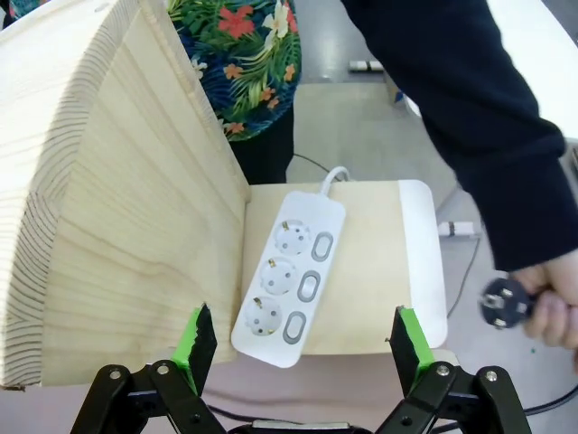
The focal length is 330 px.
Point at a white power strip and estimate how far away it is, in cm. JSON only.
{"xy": [275, 316], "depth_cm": 30.2}
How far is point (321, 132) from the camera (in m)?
1.536
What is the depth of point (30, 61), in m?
0.106
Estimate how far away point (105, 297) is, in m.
0.123
